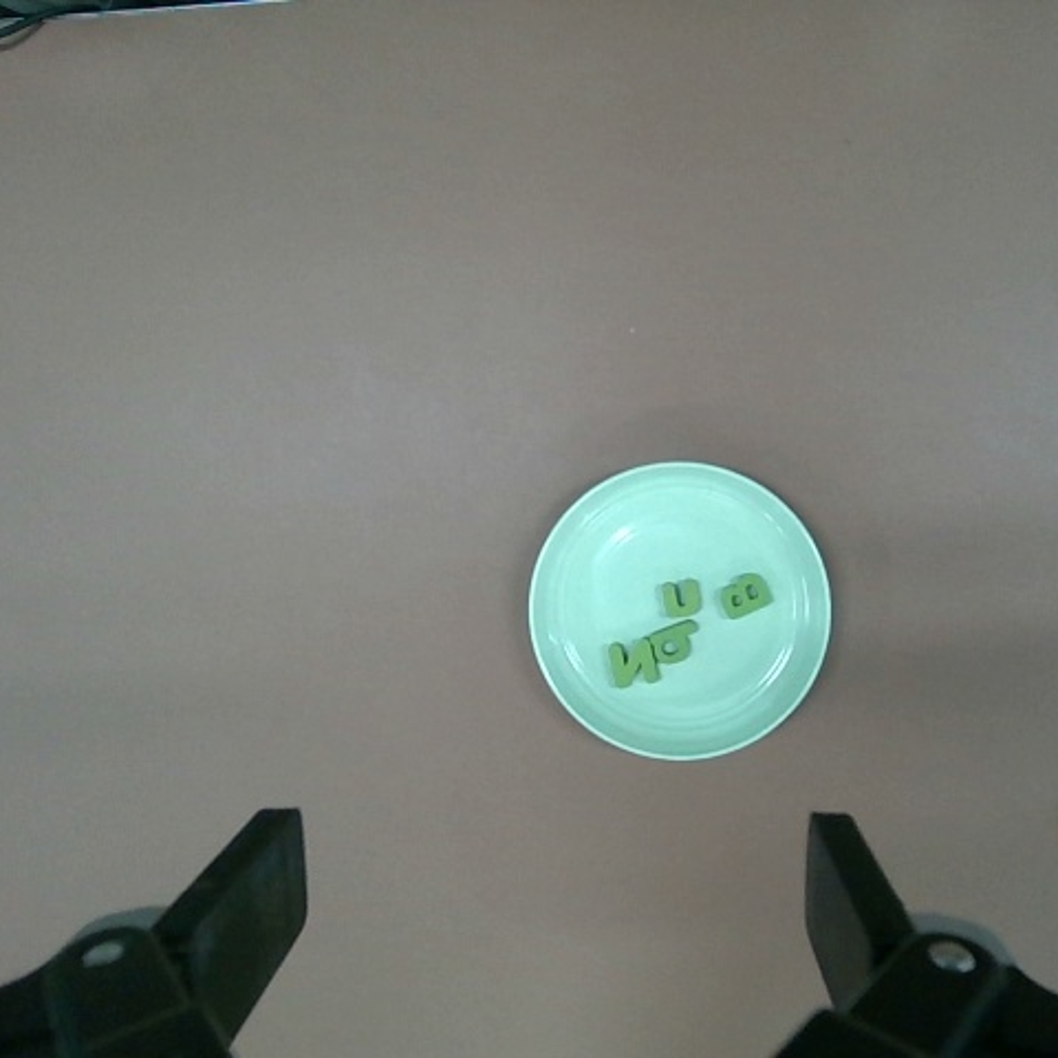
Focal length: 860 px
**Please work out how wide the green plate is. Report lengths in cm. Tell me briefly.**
Something like 20.0 cm.

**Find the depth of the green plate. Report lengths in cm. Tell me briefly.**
Around 59.3 cm.

